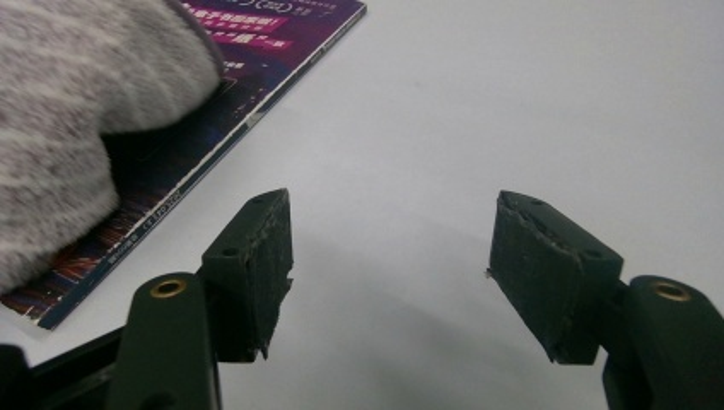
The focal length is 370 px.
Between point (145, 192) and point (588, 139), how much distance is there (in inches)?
7.92

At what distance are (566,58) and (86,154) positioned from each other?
0.819 ft

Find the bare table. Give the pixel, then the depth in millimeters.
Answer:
(477, 110), 192 millimeters

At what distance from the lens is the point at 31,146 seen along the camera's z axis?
121mm

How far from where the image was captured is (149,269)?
0.139 metres

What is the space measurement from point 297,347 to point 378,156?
92 millimetres

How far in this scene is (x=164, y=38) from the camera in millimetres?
152

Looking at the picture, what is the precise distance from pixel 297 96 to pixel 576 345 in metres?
0.178

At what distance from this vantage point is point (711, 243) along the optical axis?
137mm

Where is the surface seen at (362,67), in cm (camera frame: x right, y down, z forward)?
(0.1, -8.2, 22.2)

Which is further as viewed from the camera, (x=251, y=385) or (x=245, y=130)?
(x=245, y=130)

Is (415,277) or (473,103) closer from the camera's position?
(415,277)

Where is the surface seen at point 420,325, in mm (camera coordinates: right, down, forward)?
(19, 39, 121)

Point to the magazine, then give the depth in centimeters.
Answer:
(256, 52), 22.6 centimeters

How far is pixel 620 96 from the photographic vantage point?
0.645 feet

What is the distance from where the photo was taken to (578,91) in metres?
0.200

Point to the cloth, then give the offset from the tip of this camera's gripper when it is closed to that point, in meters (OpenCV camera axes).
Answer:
(77, 110), offset (-0.108, -0.040, 0.016)

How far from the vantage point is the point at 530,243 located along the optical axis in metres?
0.082

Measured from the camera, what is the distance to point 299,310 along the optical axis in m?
0.126

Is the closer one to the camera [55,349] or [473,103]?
[55,349]
